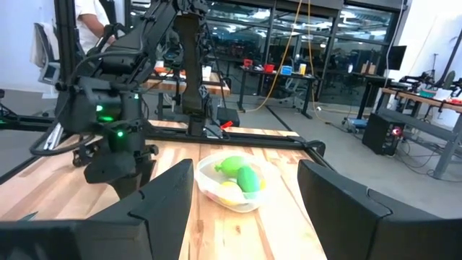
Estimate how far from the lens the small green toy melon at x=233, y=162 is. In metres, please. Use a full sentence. The small green toy melon at x=233, y=162 has a depth from the camera of 0.534m.
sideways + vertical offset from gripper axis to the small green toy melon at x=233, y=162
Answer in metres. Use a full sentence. The sideways and vertical offset from the gripper's axis to the small green toy melon at x=233, y=162 is 0.005m left and 0.203m down.
